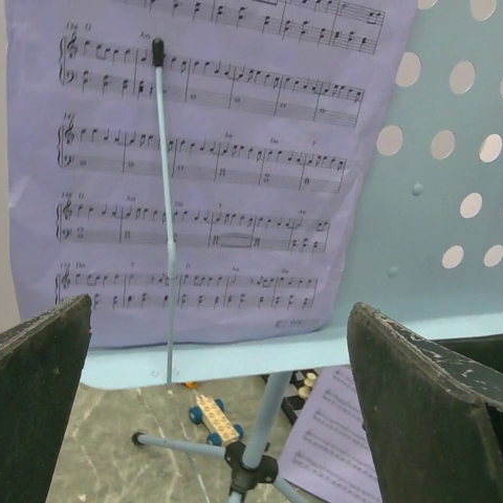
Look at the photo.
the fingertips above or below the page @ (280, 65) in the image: below
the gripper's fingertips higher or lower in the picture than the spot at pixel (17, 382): higher
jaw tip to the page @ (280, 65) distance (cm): 15.7
